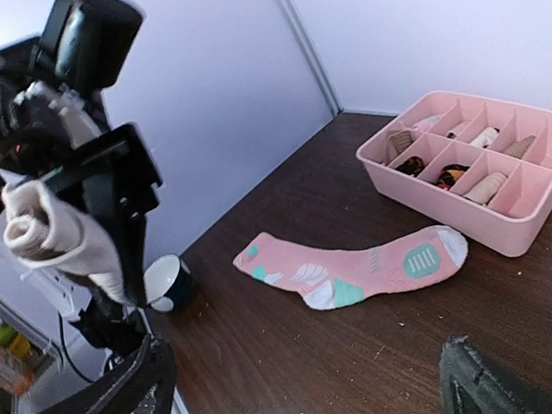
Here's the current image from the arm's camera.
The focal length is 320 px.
[request] A stop to keep the pink sock @ <332, 279> from being dragged toward the gripper should go on which side of the pink sock @ <332, 279>, right or left, in the camera's view?
[reply] left
[request] If the pink divided tray @ <507, 225> were shoved to the left across the picture, would it head toward the edge or the middle?
[reply] the middle
[request] Sideways bump of the pink sock @ <332, 279> with the gripper: leading edge is right or left, camera view?
[reply] right
